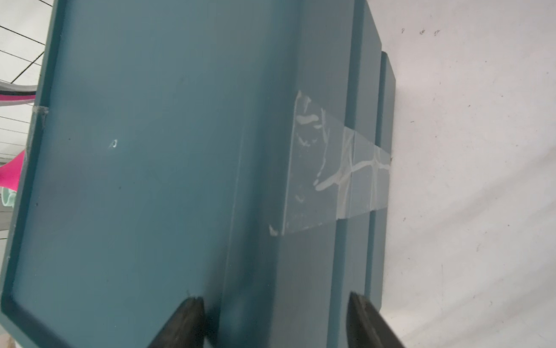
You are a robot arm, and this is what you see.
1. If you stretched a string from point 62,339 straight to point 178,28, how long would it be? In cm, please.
~15.0 centimetres.
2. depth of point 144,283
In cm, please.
~12.1 centimetres.
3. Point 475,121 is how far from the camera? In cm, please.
~25.4 centimetres.
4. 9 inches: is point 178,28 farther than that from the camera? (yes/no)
No.
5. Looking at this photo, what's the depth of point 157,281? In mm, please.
~117 millimetres.
